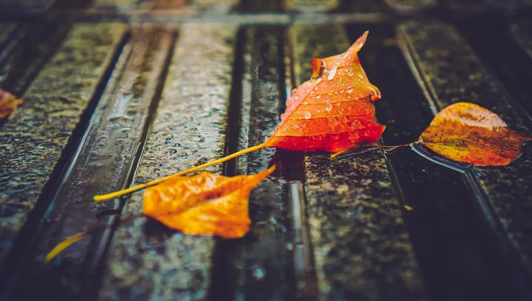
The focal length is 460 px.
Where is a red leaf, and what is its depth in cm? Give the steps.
Location: (317, 114)
Opposite edges: (94, 199), (375, 86)
Apparent size = sqrt((375 - 94)^2 + (199 - 86)^2) = 303 px
Real size: about 11.8 cm
Distance from the camera = focal length * real size / apparent size = 460 * 11.8 / 303 = 17.9 cm
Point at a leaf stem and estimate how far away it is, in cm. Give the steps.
Location: (181, 173)
Opposite edges: (94, 200), (265, 144)
Apparent size = sqrt((265 - 94)^2 + (200 - 144)^2) = 180 px
Real size: about 6.7 cm
Distance from the camera = focal length * real size / apparent size = 460 * 6.7 / 180 = 17.1 cm
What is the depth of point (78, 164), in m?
0.189
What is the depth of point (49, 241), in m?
0.163
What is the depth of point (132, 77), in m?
0.236
